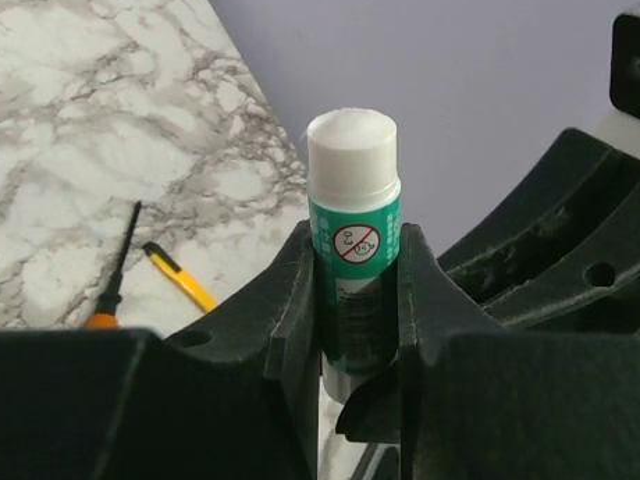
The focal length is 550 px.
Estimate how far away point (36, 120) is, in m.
0.458
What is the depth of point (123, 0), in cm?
61.0
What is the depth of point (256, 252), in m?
0.612
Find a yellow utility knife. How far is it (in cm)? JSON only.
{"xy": [163, 260], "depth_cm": 49.3}
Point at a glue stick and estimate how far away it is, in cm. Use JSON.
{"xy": [351, 142], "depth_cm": 10.2}
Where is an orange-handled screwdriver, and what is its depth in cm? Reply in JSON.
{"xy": [107, 306], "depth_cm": 42.3}
